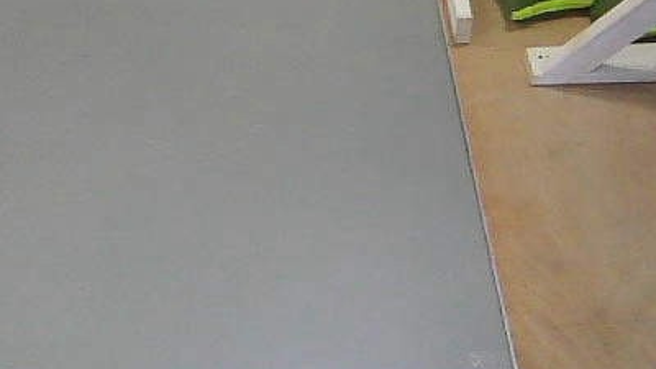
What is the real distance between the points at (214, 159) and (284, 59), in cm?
30.2
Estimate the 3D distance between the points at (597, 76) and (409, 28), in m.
0.41
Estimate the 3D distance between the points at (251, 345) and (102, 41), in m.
0.79
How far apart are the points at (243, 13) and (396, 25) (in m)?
0.35
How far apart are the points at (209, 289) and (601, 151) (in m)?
0.79
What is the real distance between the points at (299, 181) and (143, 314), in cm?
37.2
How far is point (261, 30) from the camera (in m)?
1.80
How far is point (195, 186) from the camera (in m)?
1.53
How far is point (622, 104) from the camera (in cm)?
164.4
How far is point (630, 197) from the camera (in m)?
1.51
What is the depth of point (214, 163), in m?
1.57
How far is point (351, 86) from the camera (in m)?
1.69
